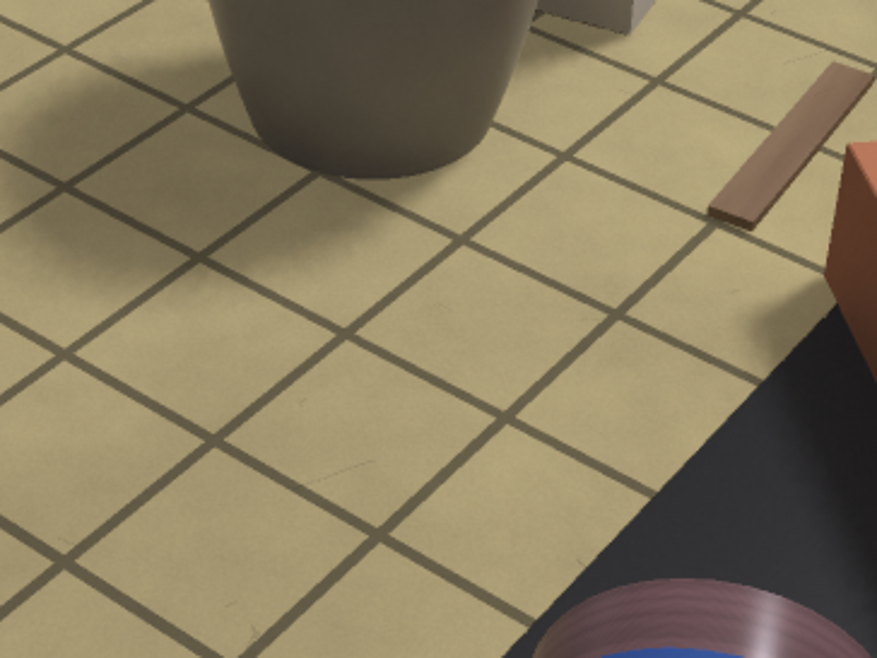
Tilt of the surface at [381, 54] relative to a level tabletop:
80 degrees
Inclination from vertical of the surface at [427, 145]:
16 degrees
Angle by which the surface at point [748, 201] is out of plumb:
89 degrees
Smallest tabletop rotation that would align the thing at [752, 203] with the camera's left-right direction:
58 degrees
